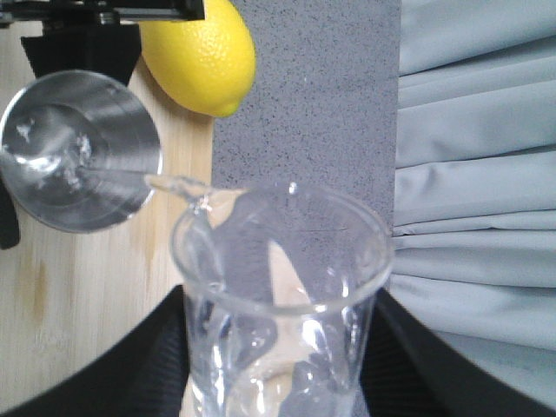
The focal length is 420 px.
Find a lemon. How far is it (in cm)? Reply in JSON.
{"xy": [200, 60], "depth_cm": 24.1}
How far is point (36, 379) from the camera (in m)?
0.23
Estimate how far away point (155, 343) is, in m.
0.09
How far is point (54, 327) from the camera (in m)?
0.24
